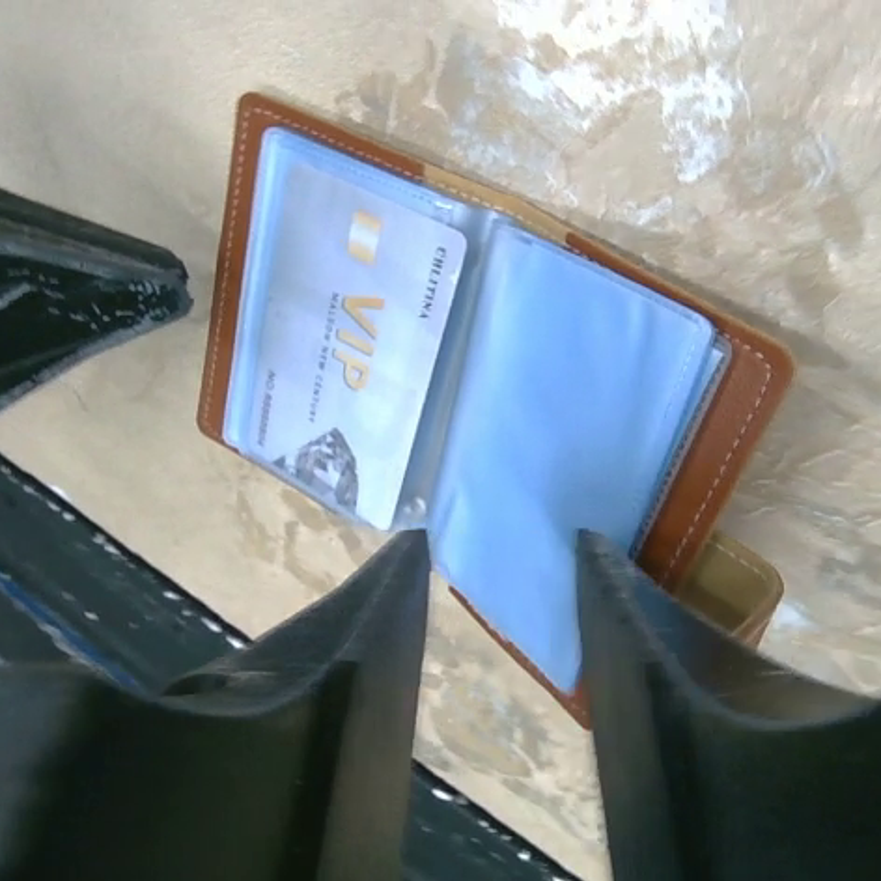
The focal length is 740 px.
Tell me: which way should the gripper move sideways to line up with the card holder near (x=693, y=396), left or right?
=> right
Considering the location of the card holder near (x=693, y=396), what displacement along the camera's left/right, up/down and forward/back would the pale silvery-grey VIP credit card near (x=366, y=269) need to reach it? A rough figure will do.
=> 7 cm to the right / 3 cm down / 4 cm back
